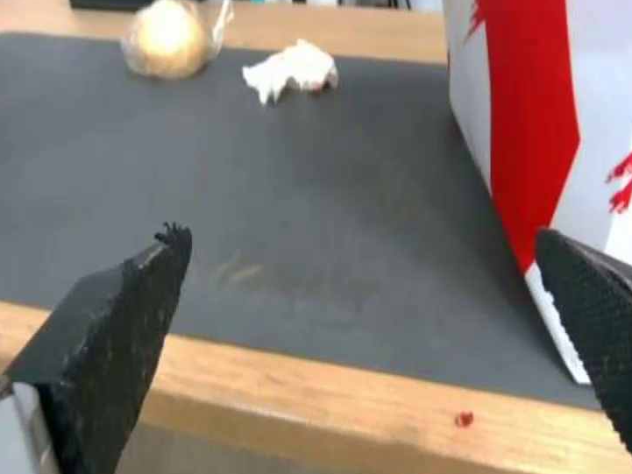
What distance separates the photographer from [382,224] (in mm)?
296

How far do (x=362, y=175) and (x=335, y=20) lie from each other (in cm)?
42.4

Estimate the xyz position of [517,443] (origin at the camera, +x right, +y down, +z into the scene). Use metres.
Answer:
(0.089, 0.068, 0.182)

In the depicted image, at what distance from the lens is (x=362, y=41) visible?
0.620 meters

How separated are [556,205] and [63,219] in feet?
1.043

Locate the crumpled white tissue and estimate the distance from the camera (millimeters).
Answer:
(290, 71), 466 millimeters

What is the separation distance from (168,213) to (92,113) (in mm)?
206

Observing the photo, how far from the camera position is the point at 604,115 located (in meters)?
0.169

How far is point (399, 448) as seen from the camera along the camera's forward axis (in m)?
0.186

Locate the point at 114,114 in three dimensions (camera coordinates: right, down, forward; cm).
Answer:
(-20.7, -9.5, 44.9)

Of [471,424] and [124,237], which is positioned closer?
[471,424]

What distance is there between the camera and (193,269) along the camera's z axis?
270 mm

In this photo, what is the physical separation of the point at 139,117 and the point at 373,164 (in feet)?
0.804

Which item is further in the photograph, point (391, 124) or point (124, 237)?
point (391, 124)

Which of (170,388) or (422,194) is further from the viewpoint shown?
(422,194)

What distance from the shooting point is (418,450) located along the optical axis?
0.184 metres

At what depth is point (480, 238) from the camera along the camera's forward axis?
281 mm

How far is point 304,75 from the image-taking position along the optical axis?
465 mm
